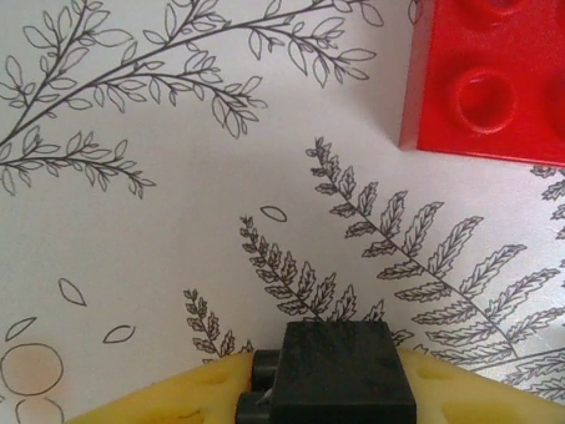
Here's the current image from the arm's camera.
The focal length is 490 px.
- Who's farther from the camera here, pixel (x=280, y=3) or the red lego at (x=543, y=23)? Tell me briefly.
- Pixel (x=280, y=3) is further.
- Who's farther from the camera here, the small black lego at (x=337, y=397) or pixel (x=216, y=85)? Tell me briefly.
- Pixel (x=216, y=85) is further.
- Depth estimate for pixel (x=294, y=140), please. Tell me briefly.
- I'd say 0.090 m.
